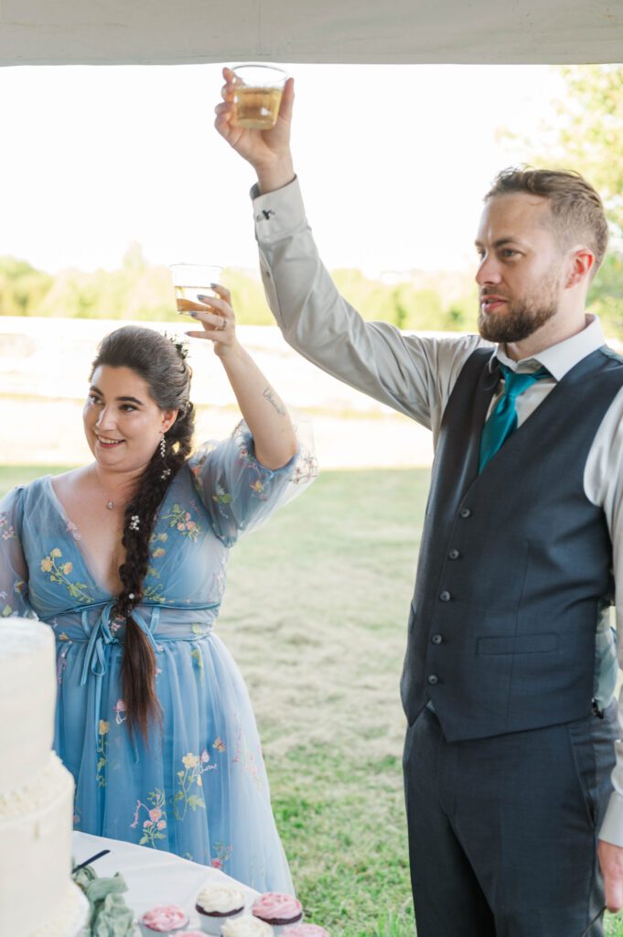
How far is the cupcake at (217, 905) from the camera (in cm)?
152.1
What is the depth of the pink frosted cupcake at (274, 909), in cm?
152.4
